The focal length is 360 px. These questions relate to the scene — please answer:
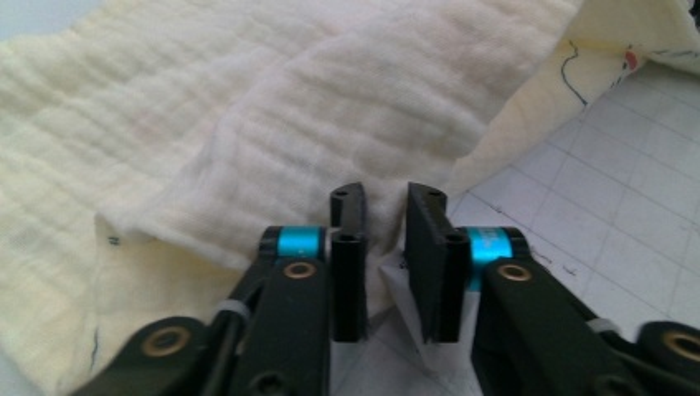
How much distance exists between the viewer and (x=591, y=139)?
141 mm

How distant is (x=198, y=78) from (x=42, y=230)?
0.075m

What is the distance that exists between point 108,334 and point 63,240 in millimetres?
46

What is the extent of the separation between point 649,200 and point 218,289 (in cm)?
15.0

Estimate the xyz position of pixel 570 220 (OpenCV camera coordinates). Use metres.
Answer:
(0.077, 0.008, 0.124)

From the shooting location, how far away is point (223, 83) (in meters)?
0.143

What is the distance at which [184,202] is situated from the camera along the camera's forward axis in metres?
0.091

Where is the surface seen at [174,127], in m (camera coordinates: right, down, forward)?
(-0.065, -0.026, 0.132)

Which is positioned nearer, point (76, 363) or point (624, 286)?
point (76, 363)

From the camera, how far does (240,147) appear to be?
3.83 inches

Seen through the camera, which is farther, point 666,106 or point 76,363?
point 666,106

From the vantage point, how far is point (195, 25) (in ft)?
0.515

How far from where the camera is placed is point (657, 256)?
0.120m

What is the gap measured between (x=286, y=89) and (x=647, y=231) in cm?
13.1

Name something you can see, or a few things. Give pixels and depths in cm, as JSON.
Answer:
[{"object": "white label", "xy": [403, 286], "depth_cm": 9.0}]

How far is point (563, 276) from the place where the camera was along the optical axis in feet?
0.377

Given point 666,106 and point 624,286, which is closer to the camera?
point 624,286

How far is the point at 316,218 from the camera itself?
0.098 metres
